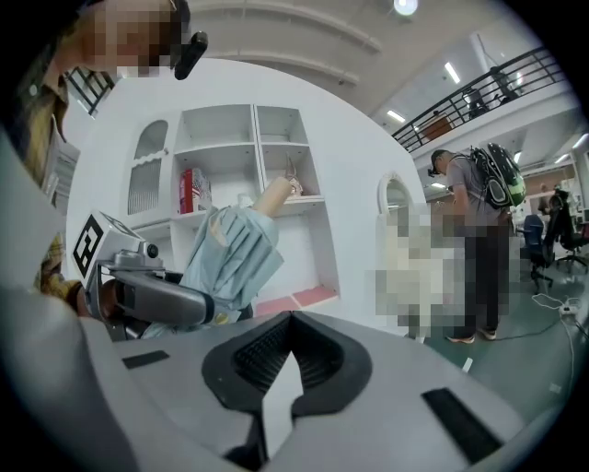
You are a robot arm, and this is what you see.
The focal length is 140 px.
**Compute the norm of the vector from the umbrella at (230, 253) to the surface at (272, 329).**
Roughly 62 millimetres in a straight line.

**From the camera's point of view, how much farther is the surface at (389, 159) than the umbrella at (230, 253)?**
Roughly 1144 millimetres farther from the camera.

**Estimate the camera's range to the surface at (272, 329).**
Depth: 84 millimetres.

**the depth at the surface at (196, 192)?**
Somewhere near 540 millimetres.

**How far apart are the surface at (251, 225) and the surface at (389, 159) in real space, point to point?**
Somewhere around 1808 millimetres.

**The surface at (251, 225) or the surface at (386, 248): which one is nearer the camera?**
The surface at (251, 225) is closest.

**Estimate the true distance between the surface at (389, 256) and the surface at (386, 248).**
Just about 73 millimetres.

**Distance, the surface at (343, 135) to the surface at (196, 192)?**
Straight line: 1260 millimetres.

